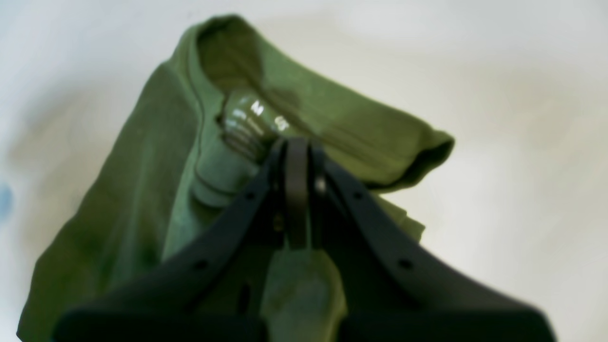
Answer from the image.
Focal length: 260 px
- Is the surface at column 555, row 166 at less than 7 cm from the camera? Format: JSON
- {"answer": false}
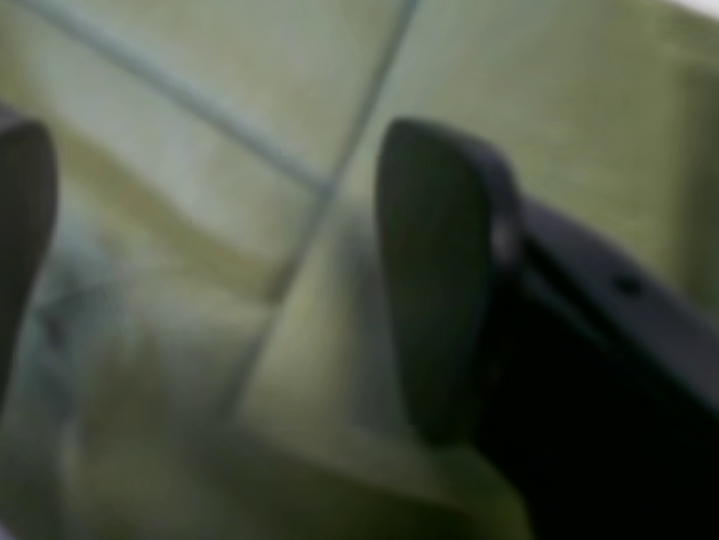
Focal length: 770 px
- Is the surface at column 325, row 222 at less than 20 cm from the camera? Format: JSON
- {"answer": true}
